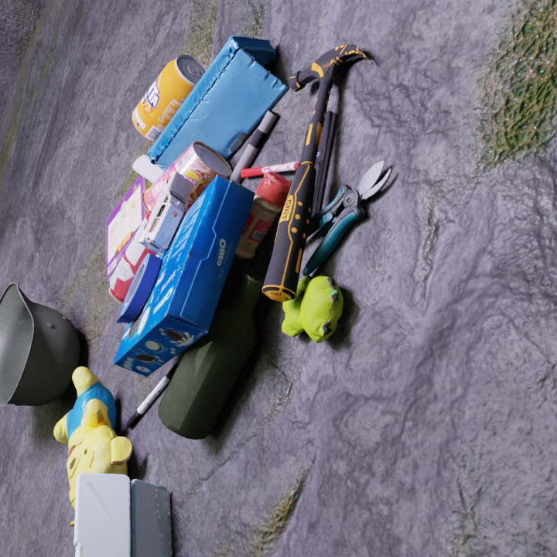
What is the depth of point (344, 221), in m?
0.75
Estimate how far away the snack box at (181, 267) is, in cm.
89.9
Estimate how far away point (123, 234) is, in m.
1.20
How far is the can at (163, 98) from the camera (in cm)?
118.2
